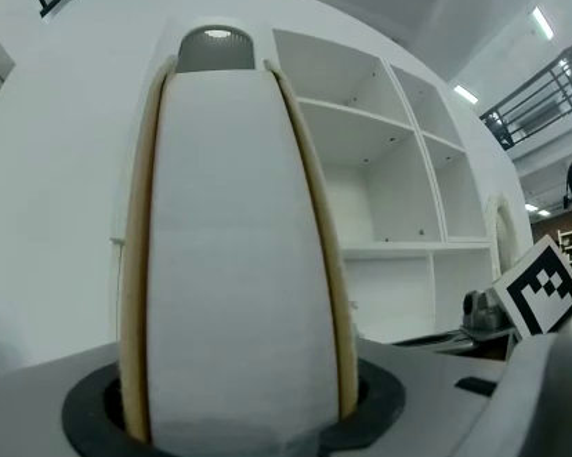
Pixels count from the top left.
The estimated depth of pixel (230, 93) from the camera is 6.9 centimetres.
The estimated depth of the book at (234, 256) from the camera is 5.3 centimetres.
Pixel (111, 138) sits 46.0 centimetres from the camera.
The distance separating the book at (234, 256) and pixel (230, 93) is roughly 6.2 centimetres.
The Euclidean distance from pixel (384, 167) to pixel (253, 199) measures 70.7 centimetres.
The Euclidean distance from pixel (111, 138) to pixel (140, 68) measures 35.0 centimetres.
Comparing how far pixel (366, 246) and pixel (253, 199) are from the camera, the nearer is pixel (253, 199).
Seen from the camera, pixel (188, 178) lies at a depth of 5.6 centimetres.
